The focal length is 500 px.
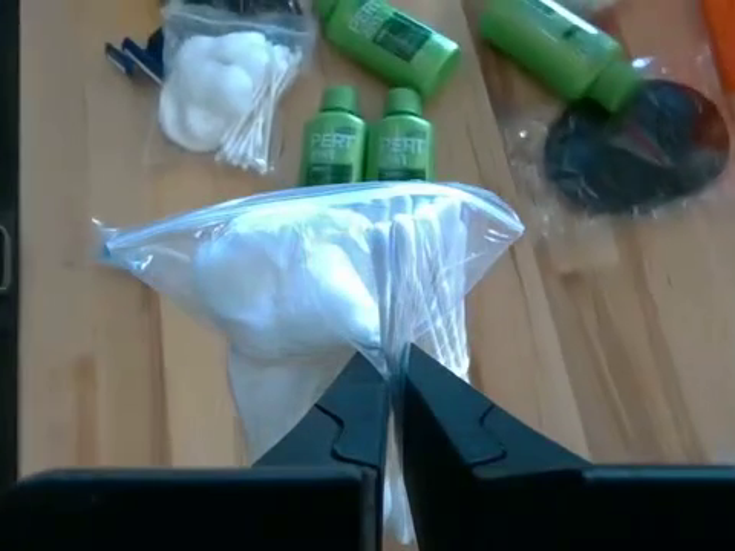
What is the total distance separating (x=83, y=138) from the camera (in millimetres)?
319

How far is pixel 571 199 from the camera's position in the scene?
0.274 m

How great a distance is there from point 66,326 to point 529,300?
26.8cm

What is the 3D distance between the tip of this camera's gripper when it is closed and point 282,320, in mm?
26

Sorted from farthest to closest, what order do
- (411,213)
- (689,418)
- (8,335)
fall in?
(8,335), (689,418), (411,213)

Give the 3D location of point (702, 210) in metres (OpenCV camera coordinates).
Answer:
(0.179, -0.035, 0.271)

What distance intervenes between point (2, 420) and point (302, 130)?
0.247m

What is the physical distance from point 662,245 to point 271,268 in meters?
0.238

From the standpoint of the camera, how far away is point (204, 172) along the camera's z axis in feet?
1.001

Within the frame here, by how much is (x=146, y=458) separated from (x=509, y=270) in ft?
0.735

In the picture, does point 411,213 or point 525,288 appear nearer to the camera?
point 411,213

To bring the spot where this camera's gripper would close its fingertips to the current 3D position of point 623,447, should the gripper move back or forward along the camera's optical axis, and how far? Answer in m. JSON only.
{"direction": "forward", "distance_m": 0.136}

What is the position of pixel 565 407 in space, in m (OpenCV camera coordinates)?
(0.100, 0.067, 0.253)

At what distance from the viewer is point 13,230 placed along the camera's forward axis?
304 millimetres

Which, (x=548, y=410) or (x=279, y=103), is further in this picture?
(x=279, y=103)

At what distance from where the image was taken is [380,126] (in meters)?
0.281

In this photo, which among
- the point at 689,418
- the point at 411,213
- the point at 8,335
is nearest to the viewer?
the point at 411,213

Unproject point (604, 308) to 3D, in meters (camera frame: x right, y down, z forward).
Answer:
(0.123, 0.017, 0.263)

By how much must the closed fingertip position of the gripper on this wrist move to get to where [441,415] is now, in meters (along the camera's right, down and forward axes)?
(0.005, 0.002, -0.039)

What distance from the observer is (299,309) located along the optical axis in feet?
0.361

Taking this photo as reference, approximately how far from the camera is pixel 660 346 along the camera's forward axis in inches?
10.07

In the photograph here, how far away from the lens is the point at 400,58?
28.9 centimetres

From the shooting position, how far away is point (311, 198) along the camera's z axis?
11.3 centimetres

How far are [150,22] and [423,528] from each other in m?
0.376

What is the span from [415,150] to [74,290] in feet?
0.725

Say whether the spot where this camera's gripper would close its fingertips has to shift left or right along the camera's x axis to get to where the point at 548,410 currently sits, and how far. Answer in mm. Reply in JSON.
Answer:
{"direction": "right", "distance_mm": 86}

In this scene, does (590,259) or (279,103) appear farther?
(279,103)
